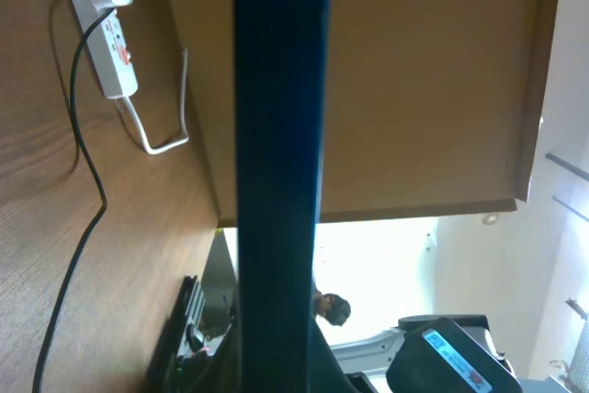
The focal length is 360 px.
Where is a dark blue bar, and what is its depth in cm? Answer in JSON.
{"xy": [280, 26], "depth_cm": 5.0}
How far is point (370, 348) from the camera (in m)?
0.530
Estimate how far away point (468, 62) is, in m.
0.756
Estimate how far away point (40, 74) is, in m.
0.334
